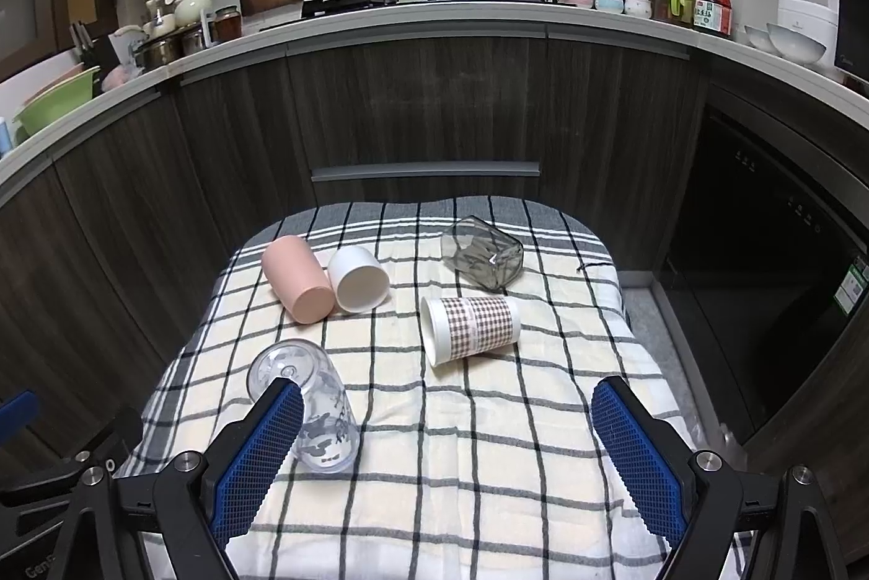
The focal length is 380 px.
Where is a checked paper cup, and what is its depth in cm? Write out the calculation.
Pixel: (471, 329)
Edges: (466, 297), (476, 354)
Apparent span = √((476 − 466)² + (354 − 297)²) = 58 px
Actual span ≈ 5.9 cm
Distance from the camera = focal length × actual span / apparent span = 380 × 5.9 / 58 = 38.7 cm
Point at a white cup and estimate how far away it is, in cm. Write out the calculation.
Pixel: (358, 279)
Edges: (348, 245), (370, 310)
Apparent span = √((370 − 348)² + (310 − 245)²) = 69 px
Actual span ≈ 8.4 cm
Distance from the camera = focal length × actual span / apparent span = 380 × 8.4 / 69 = 46.3 cm
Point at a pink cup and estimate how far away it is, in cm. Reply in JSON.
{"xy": [296, 278], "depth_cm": 42.9}
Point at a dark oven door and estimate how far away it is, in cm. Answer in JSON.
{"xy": [769, 284], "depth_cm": 53.0}
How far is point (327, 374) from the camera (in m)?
0.251
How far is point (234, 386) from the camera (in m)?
0.373
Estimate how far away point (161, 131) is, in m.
0.749
